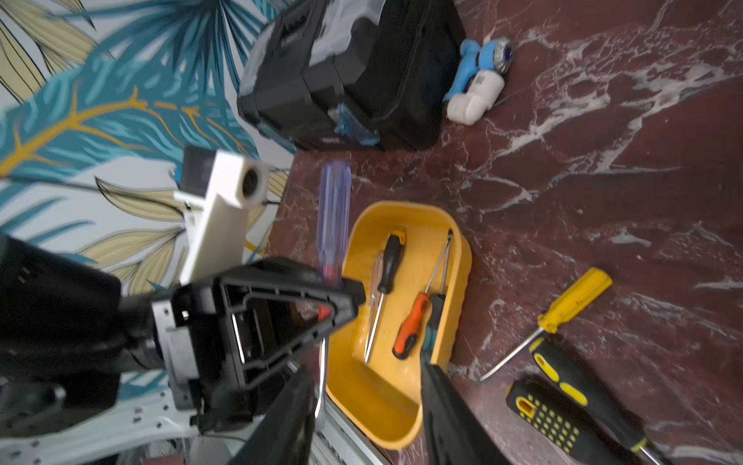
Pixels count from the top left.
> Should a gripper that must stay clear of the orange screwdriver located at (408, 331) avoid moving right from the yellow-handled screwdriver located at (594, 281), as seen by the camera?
no
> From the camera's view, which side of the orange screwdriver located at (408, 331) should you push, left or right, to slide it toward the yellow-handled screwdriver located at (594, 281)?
left
